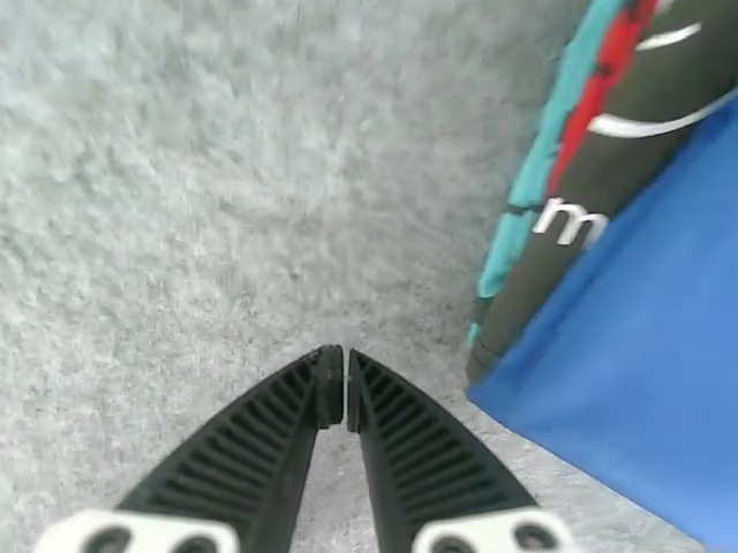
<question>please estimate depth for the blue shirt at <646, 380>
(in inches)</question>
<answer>~6.3 inches</answer>
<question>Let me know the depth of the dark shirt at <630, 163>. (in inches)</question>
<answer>~6.1 inches</answer>
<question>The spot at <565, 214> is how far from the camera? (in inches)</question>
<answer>~6.4 inches</answer>
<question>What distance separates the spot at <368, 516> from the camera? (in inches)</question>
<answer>~10.6 inches</answer>
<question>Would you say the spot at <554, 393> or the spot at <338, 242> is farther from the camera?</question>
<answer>The spot at <338, 242></answer>
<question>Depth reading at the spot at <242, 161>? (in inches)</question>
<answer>~7.9 inches</answer>
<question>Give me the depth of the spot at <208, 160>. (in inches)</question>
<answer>~7.9 inches</answer>
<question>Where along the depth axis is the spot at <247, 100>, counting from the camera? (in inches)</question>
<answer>~7.6 inches</answer>
